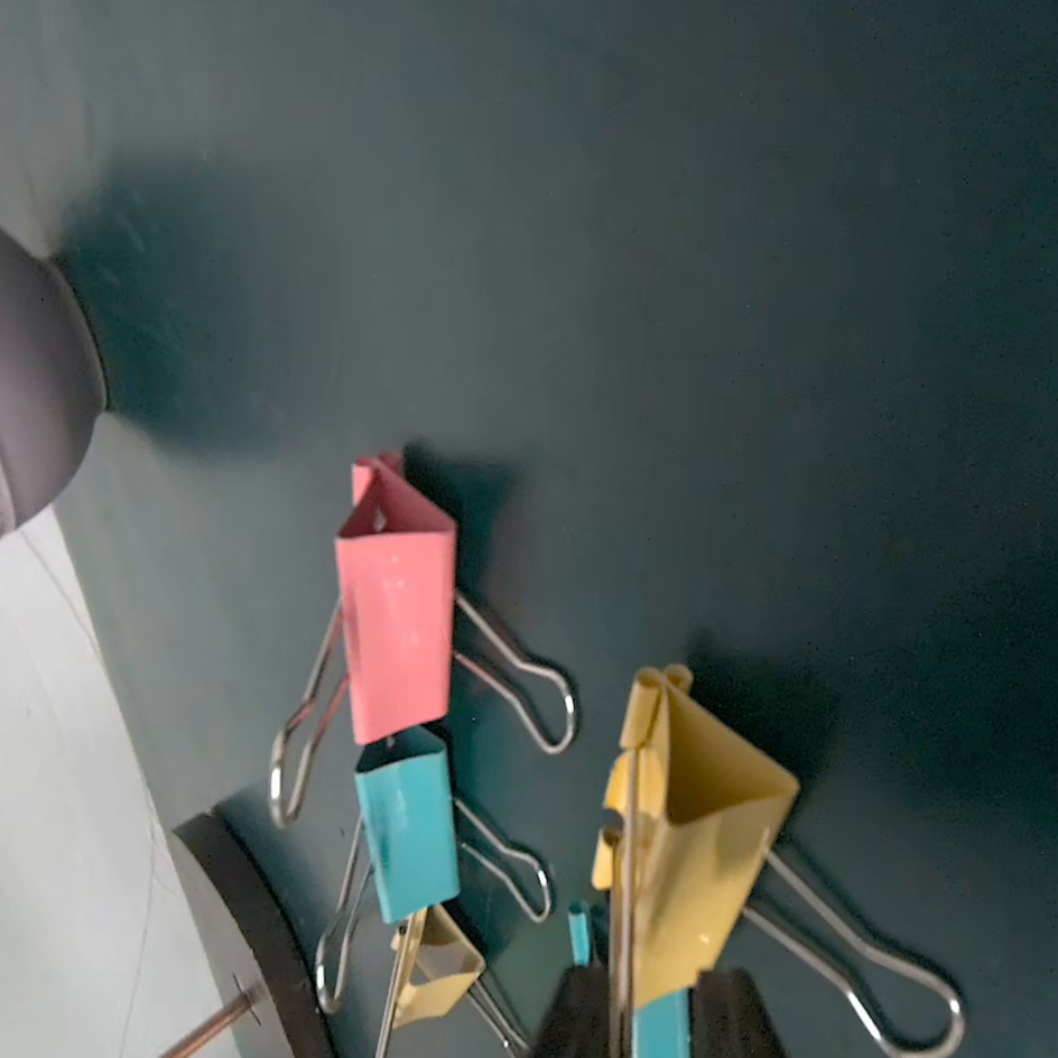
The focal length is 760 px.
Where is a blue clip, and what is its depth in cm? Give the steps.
Pixel: (401, 776)
Edges: (365, 829), (453, 819)
Apparent span = √((453 − 365)² + (829 − 819)²) = 89 px
True span ≈ 2.1 cm
Distance = focal length × true span ÷ apparent span = 760 × 2.1 ÷ 89 = 17.9 cm
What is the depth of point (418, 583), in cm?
14.5
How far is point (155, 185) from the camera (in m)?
0.19
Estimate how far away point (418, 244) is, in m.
0.13
